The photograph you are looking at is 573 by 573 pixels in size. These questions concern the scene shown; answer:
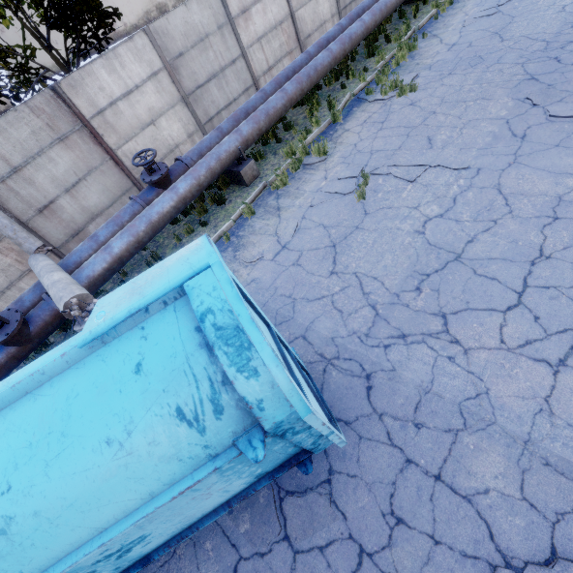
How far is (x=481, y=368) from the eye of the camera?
3944 mm

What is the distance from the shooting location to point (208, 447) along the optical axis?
2371 millimetres

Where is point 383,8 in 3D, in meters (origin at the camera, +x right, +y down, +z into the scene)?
(3.37, -9.64, 10.41)

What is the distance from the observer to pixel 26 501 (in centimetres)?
227

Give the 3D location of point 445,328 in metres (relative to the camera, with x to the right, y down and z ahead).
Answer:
(2.25, 0.59, 4.39)

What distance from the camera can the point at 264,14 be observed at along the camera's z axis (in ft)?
34.4

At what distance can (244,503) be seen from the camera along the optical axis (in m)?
3.96

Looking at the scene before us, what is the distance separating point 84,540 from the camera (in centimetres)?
235

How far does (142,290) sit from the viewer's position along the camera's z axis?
258cm

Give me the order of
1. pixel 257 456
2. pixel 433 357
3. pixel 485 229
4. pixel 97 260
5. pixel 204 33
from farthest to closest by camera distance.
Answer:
pixel 204 33
pixel 97 260
pixel 485 229
pixel 433 357
pixel 257 456

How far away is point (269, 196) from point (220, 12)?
6.60 m

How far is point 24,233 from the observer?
264 inches

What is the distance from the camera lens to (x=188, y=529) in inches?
134

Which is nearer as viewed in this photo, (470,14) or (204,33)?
(204,33)

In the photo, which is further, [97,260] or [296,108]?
[296,108]

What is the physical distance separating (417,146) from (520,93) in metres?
2.57

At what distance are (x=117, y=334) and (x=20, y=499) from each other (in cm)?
128

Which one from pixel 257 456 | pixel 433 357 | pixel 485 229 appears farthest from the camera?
pixel 485 229

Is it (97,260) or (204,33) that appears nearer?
(97,260)

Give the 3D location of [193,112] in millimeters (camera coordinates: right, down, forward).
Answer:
(-2987, -5573, 9749)

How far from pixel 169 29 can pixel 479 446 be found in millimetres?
11713

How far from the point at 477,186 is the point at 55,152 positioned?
9651mm

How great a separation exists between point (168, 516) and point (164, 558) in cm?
172
